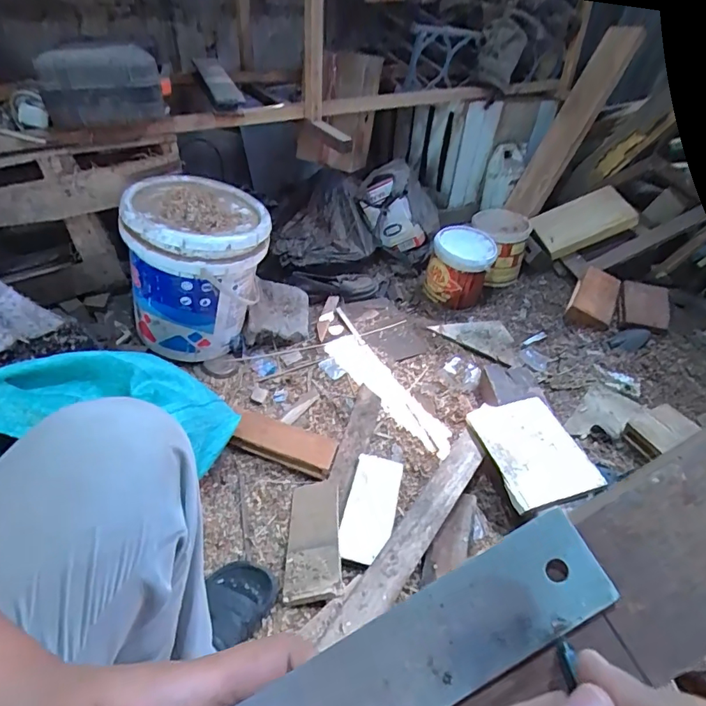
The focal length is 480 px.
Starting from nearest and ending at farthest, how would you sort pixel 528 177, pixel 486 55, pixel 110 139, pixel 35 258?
pixel 110 139 < pixel 35 258 < pixel 486 55 < pixel 528 177

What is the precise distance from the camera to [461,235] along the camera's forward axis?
4.338 feet

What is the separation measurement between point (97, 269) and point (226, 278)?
454 mm

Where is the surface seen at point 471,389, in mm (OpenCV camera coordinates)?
(287, 87, 1157)

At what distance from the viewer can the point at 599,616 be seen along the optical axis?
18.5cm

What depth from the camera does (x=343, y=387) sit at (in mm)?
1142

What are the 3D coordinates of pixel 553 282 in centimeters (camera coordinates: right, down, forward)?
(62.4, -21.9, 148.4)

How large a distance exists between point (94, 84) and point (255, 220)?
1.311 ft

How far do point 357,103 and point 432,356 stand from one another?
2.259 feet

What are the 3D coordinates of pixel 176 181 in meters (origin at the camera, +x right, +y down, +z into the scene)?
(-0.412, -0.400, 1.114)

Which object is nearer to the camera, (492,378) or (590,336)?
(492,378)

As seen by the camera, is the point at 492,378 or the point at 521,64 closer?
the point at 492,378

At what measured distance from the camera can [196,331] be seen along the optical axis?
1092 millimetres

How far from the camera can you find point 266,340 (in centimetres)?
123.3

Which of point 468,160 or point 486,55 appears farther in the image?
point 468,160

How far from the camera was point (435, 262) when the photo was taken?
1326 millimetres

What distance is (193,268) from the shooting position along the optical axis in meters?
0.966

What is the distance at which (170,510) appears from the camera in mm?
379

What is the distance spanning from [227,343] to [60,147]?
1.842 ft

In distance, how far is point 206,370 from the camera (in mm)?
1166

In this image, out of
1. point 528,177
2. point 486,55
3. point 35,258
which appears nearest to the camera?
point 35,258

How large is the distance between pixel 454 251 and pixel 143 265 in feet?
2.524

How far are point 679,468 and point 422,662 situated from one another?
12.9cm
